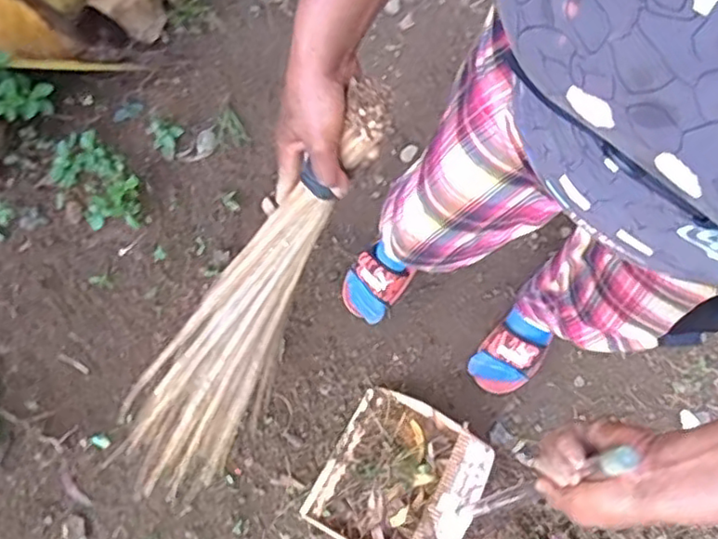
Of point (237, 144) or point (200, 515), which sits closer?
point (200, 515)

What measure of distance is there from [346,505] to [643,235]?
34.47 inches

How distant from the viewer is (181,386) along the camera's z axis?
31.24 inches

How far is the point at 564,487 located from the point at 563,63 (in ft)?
1.183

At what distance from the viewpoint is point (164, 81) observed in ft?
4.383

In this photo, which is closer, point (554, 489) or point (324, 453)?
point (554, 489)

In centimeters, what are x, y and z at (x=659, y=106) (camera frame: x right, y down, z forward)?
(11.9, -6.5, 25.5)

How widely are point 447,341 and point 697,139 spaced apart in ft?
3.383

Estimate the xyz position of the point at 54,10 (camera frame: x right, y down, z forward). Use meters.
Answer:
(-0.571, -0.485, 1.229)

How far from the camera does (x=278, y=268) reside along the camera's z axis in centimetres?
66.2

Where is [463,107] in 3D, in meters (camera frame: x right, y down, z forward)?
(0.098, -0.153, 0.610)

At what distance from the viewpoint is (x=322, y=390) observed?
1232 millimetres

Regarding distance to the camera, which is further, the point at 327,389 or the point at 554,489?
the point at 327,389

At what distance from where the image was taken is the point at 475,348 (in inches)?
49.59

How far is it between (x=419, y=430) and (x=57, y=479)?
64.8 centimetres

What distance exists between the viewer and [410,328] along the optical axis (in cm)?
127.0

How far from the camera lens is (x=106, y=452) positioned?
118.6 cm

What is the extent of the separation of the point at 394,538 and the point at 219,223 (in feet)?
2.203

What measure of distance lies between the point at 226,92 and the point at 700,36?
1203 millimetres

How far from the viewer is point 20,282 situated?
1.244m

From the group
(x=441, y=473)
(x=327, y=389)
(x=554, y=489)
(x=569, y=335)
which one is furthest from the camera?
(x=327, y=389)

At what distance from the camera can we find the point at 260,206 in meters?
1.313

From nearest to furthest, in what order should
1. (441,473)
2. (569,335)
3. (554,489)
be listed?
(554,489), (569,335), (441,473)
